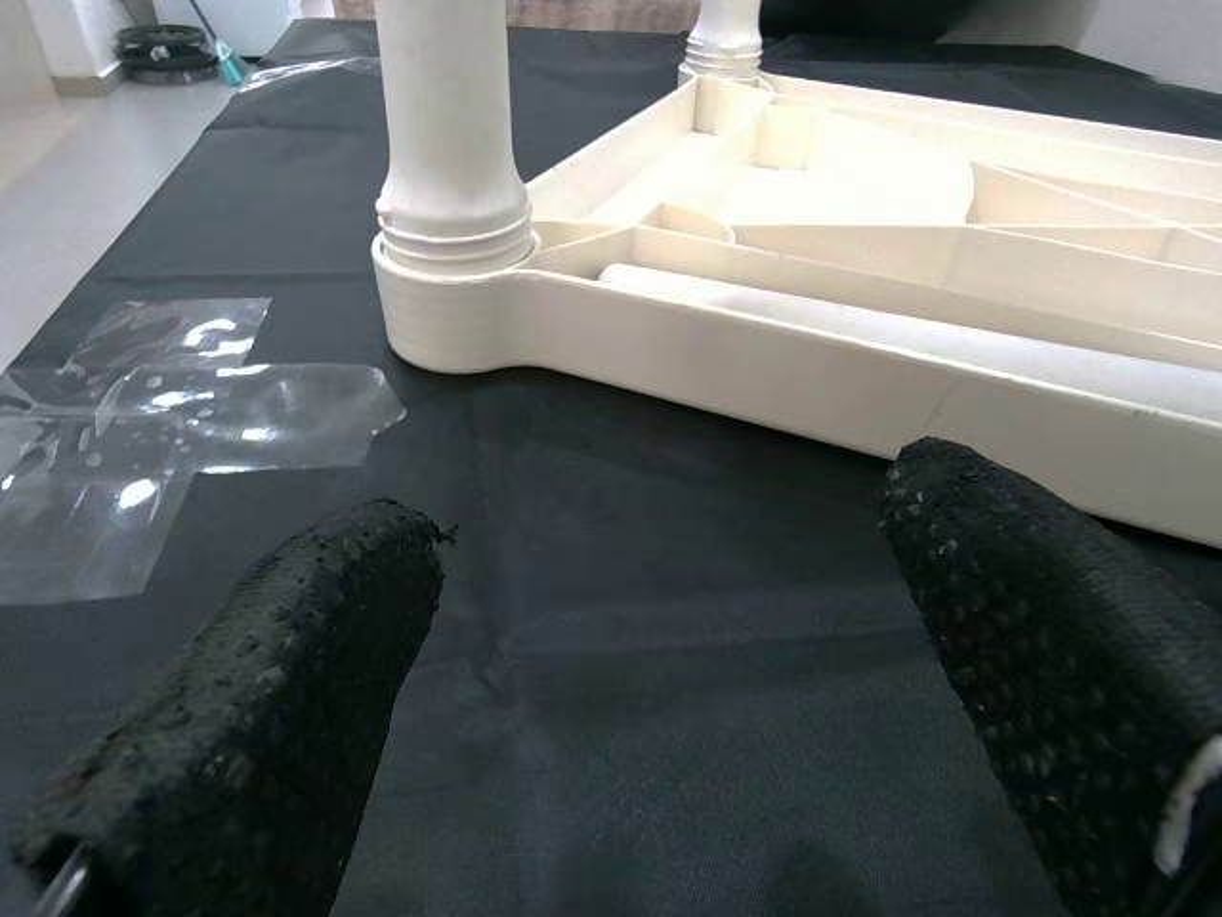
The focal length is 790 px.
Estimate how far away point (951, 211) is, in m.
0.35
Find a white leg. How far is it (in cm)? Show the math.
Location: (722, 42)
Edge pixels: (688, 41), (760, 41)
Apparent size = 760 − 688 = 72 px
Actual size ≈ 4.5 cm
Distance = focal length × actual size ÷ apparent size = 790 × 4.5 ÷ 72 = 49.4 cm
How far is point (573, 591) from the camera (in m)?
0.20
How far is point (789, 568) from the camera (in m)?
0.21
